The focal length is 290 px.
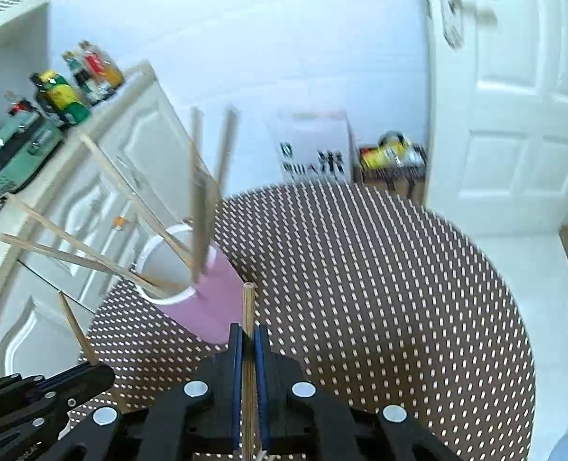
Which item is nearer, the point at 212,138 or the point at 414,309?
the point at 414,309

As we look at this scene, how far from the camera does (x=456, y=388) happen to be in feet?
0.65

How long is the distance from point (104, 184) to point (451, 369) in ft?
2.71

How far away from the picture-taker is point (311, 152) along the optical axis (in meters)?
0.89

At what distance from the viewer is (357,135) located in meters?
0.97

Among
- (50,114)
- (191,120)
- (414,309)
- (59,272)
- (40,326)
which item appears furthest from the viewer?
(191,120)

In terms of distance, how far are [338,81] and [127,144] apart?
2.204ft

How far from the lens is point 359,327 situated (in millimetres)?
257

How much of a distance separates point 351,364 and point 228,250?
7.72 inches

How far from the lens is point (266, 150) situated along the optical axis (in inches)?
43.10

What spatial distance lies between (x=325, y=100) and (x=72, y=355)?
1.04 metres

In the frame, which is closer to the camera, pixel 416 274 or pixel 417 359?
pixel 417 359

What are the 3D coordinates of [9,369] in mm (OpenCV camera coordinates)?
(-570, 281, 348)

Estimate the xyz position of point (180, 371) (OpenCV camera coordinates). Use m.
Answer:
(-0.105, 0.145, 0.262)

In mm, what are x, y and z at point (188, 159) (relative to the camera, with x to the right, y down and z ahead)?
(-364, -283, 1077)

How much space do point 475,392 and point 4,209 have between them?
3.385 ft

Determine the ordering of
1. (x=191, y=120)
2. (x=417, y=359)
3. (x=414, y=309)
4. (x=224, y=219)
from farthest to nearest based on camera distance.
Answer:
(x=191, y=120)
(x=224, y=219)
(x=414, y=309)
(x=417, y=359)

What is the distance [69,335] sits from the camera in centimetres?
53.0

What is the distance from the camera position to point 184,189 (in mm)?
1051

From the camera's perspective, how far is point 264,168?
46.27 inches

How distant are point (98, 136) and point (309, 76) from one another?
643 mm

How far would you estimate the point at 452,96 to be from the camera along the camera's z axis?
57.0 cm

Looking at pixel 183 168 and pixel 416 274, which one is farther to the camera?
pixel 183 168
